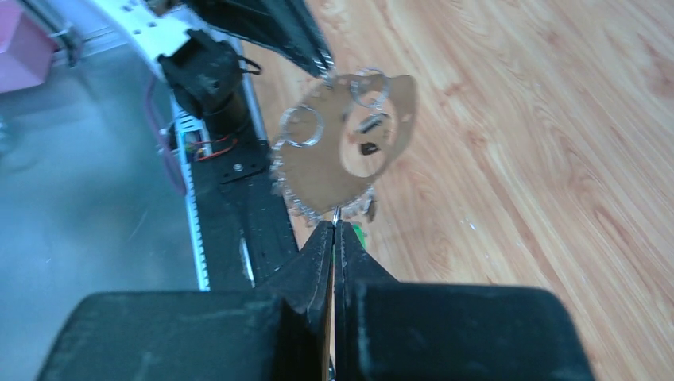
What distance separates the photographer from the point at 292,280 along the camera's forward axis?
0.083 meters

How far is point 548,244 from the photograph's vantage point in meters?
0.398

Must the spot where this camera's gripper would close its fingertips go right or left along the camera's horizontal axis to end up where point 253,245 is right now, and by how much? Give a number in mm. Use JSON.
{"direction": "left", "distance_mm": 95}

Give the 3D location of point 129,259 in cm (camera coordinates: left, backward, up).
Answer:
(26.9, -44.6, -9.4)

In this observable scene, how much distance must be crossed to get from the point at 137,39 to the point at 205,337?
0.437 m

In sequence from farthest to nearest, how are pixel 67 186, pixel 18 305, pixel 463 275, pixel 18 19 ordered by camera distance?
pixel 18 19, pixel 67 186, pixel 18 305, pixel 463 275

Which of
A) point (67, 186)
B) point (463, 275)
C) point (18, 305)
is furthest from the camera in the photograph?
point (67, 186)

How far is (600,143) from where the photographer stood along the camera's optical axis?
1.446 feet

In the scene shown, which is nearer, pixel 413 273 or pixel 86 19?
pixel 413 273

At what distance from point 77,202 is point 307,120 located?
468mm

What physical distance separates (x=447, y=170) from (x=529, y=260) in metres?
0.144

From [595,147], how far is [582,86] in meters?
0.098

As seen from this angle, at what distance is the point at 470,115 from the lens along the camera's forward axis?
1.571ft

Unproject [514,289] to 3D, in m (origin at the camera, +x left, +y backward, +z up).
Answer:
(-0.018, -0.034, -0.010)

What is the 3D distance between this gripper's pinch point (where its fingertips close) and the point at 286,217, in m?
0.303

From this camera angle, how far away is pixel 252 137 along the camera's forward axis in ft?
1.625

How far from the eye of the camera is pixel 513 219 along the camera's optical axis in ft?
1.357

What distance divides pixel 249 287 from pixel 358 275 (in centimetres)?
35.7

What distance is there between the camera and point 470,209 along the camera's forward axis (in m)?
0.425

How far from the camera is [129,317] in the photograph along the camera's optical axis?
33mm

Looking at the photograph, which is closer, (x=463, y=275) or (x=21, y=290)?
(x=463, y=275)

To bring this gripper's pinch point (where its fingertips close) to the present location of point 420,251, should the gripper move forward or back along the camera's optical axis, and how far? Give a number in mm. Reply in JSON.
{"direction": "forward", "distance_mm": 262}

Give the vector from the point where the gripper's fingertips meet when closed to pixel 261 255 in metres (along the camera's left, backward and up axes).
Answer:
(0.084, -0.278, -0.067)

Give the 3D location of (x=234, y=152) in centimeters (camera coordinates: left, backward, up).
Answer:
(14.3, -48.8, 5.1)

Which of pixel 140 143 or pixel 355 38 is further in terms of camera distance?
pixel 355 38

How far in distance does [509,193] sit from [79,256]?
572 millimetres

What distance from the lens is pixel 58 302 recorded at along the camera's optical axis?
1.419 feet
